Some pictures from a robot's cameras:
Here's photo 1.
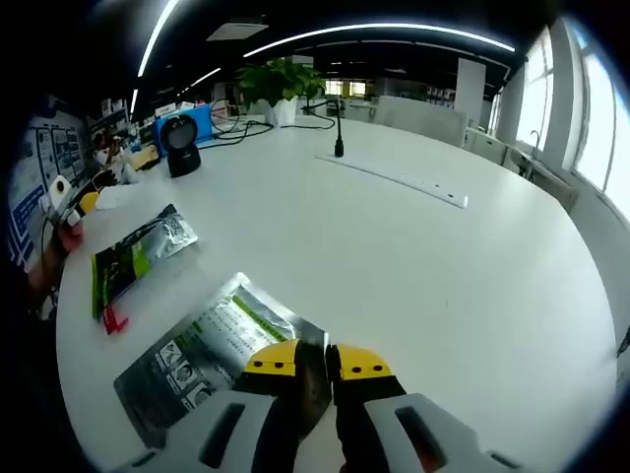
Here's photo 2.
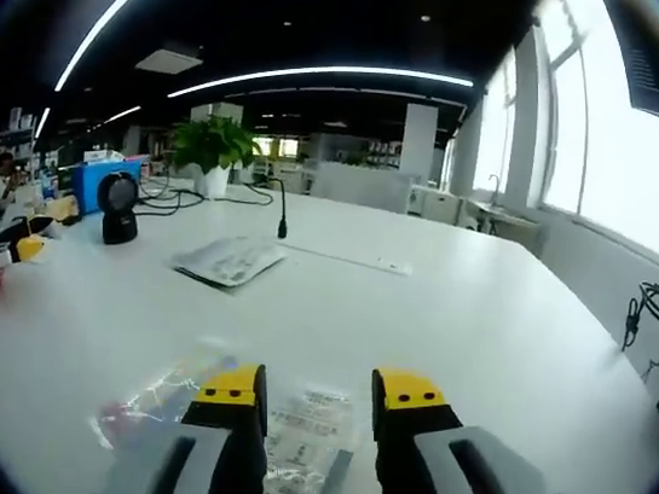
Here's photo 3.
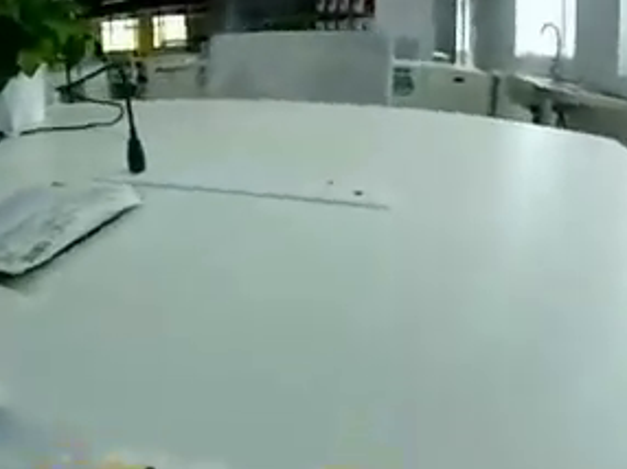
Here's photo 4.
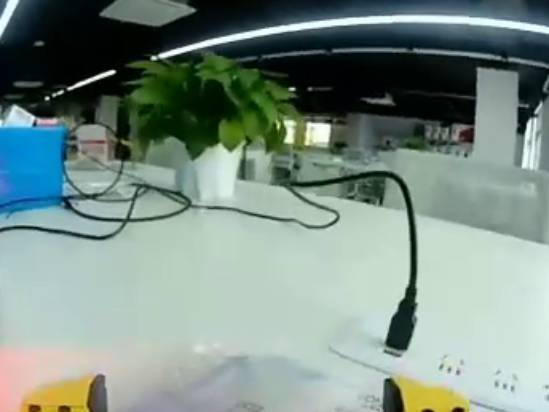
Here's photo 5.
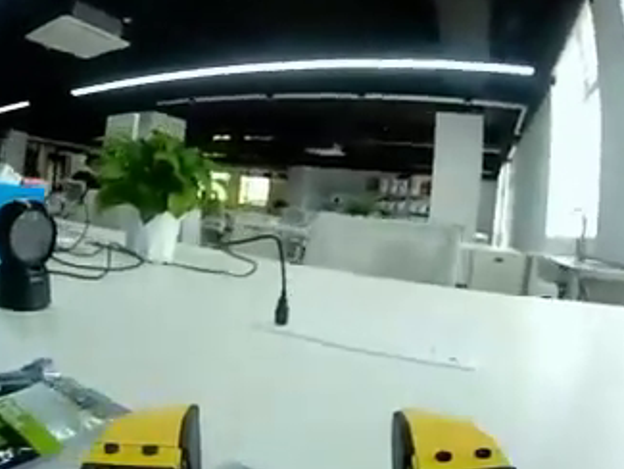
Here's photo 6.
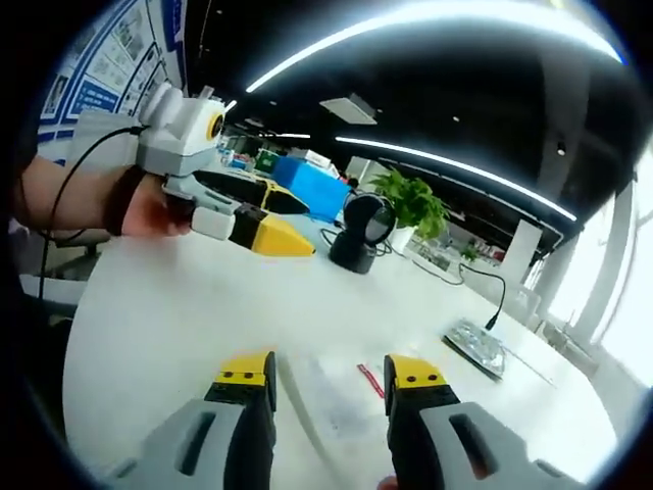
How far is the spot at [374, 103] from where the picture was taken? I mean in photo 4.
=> 515.1 cm
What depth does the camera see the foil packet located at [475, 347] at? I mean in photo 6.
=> 25.9 cm
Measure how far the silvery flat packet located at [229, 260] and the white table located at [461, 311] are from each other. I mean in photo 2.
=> 34.4 cm
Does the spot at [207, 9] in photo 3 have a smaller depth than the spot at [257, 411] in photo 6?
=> No
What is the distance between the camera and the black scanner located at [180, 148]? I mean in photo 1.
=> 32.9 cm
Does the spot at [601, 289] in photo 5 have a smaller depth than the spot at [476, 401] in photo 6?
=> No
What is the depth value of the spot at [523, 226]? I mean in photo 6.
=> 370.5 cm
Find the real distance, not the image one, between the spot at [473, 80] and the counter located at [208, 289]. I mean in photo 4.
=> 565.4 cm
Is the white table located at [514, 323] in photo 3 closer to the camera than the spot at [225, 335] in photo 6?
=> No
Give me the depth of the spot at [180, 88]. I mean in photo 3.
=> 393.5 cm
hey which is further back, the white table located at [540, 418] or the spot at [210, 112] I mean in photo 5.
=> The spot at [210, 112]
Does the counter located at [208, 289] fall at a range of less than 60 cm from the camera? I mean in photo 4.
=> Yes
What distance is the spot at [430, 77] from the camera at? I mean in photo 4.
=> 472.8 cm
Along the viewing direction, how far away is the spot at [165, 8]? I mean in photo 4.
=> 342.2 cm
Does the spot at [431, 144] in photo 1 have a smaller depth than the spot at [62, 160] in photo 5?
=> Yes
